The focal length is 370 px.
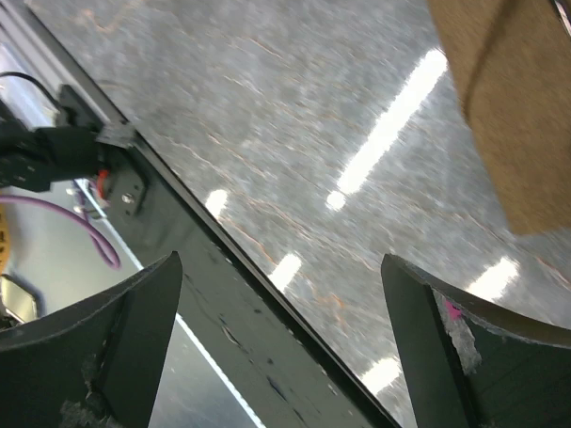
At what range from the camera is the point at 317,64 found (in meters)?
0.265

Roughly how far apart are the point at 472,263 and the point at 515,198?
5.7cm

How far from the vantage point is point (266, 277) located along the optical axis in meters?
0.340

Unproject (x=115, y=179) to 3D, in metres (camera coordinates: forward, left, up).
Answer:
(0.437, 0.203, 0.042)

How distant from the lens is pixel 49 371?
6.7 cm

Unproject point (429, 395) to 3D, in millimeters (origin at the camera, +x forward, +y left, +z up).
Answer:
(104, -41, -52)

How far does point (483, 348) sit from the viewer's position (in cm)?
7.5

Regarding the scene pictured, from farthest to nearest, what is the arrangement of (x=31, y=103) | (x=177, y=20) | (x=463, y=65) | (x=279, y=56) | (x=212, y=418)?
1. (x=31, y=103)
2. (x=212, y=418)
3. (x=177, y=20)
4. (x=279, y=56)
5. (x=463, y=65)

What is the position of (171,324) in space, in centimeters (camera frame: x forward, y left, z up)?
(13.7, 4.2, -4.1)

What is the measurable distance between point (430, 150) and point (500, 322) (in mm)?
170

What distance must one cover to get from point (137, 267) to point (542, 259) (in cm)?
41.8

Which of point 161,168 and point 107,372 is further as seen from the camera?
point 161,168

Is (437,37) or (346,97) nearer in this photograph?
(437,37)

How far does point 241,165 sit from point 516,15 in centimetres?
22.1

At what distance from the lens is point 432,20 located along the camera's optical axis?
216 mm

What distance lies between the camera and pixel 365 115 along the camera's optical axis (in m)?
0.252

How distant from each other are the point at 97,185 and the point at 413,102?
0.392 metres

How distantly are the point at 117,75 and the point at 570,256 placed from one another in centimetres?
44.1

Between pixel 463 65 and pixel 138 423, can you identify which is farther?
pixel 463 65

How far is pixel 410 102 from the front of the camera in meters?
0.233

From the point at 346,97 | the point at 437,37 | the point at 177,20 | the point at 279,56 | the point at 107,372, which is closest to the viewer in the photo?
the point at 107,372

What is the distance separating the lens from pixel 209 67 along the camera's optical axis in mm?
326

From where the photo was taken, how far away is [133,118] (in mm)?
407
